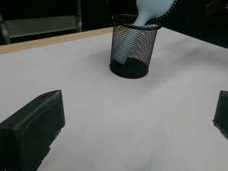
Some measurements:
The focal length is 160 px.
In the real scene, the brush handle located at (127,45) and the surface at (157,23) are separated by 8cm, point to point.
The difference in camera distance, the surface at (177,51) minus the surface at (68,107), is 21cm.
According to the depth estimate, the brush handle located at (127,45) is 27cm from the camera.
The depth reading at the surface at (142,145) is 19cm.
